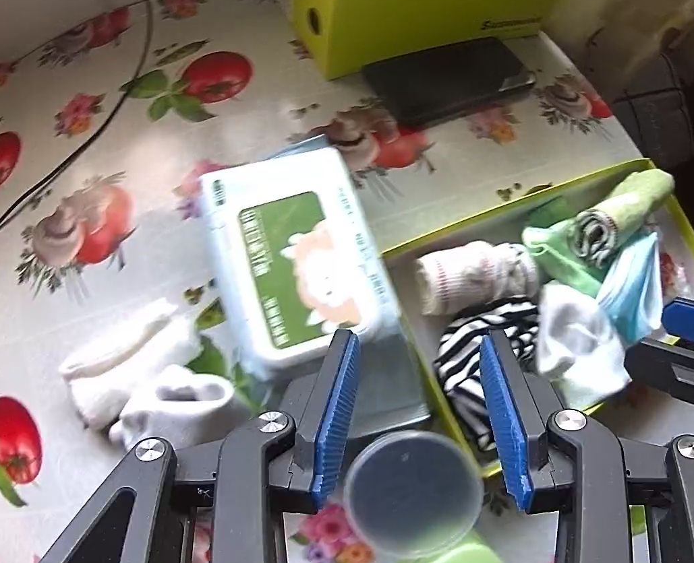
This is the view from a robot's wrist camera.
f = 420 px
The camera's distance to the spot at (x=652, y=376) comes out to twelve centimetres.
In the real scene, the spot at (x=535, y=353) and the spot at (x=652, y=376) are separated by twelve centimetres, point to point.
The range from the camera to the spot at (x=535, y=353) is twenty-five centimetres.
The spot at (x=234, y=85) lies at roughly thirty-three centimetres from the camera.
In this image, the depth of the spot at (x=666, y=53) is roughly fifty-seven centimetres.
